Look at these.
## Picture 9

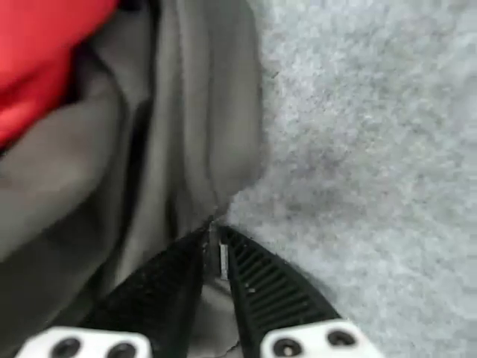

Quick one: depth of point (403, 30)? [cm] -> About 10.2 centimetres.
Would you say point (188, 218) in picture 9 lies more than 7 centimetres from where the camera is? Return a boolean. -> True
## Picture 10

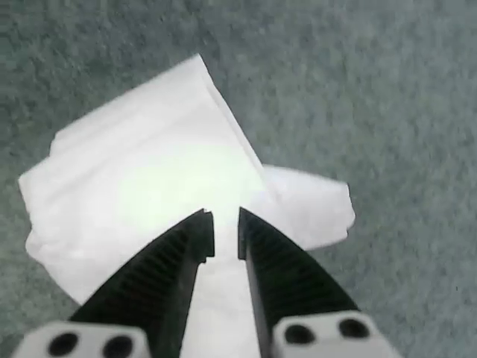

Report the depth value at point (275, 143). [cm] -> About 21.0 centimetres.
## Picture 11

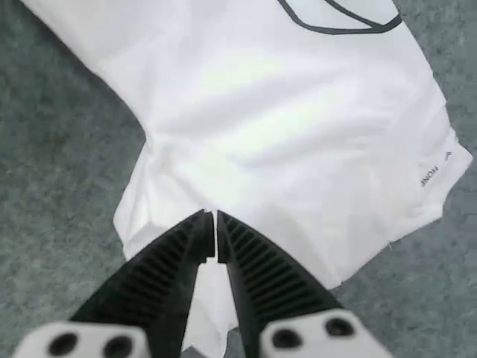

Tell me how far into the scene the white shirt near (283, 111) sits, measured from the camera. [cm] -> About 18.4 centimetres.
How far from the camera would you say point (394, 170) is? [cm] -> About 20.0 centimetres.
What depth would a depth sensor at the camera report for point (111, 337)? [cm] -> About 7.2 centimetres.
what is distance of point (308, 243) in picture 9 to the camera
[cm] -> About 13.4 centimetres.
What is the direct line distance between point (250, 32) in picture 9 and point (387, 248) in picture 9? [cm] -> About 9.7 centimetres.
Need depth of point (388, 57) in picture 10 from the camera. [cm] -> About 20.6 centimetres.
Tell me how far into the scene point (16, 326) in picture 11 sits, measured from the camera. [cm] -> About 18.3 centimetres.
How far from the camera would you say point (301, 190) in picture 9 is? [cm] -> About 12.4 centimetres.
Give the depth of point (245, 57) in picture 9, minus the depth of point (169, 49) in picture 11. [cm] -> -6.8 centimetres.
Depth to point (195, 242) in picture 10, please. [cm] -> About 11.9 centimetres.
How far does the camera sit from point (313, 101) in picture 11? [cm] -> About 18.6 centimetres.
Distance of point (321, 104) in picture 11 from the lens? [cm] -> About 18.7 centimetres.
